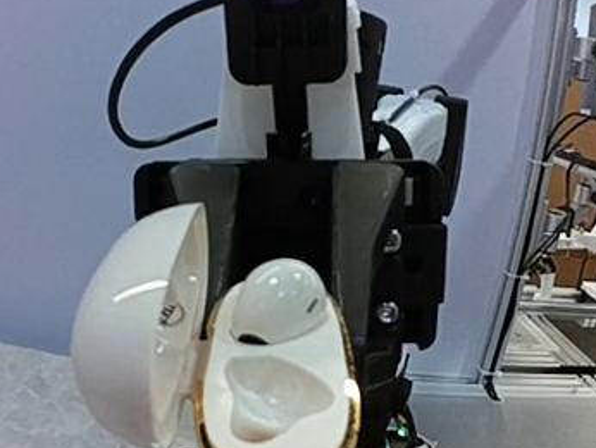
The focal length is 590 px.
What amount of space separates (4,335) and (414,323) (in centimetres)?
88.9

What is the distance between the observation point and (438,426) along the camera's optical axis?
81.2cm

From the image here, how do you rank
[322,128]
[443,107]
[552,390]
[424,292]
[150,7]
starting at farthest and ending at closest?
[552,390], [150,7], [443,107], [322,128], [424,292]

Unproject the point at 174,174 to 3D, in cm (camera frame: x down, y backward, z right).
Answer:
(-1.4, -16.6, -3.5)

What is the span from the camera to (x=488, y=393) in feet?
3.02

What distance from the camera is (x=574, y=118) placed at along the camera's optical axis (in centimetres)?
83.7

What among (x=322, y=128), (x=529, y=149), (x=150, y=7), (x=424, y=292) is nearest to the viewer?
(x=424, y=292)

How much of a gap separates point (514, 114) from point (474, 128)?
0.07m

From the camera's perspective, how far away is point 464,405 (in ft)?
2.87

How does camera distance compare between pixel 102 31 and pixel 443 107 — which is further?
pixel 102 31

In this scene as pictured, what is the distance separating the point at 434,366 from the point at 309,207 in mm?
836

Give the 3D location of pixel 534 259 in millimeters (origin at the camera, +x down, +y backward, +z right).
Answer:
(61, -888, 377)

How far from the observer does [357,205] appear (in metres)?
0.15

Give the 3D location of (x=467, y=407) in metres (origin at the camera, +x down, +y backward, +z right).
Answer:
(0.290, -0.871, 0.266)

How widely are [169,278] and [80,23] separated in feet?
2.66

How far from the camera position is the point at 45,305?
0.88 m

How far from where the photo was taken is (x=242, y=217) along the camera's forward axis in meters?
0.18

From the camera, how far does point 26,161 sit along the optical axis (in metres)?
0.82

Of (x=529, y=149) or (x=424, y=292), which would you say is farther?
(x=529, y=149)

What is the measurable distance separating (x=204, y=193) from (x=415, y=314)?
87 mm

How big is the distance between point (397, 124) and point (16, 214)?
662mm

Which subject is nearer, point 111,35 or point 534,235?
point 111,35

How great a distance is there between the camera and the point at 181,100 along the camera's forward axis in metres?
0.81
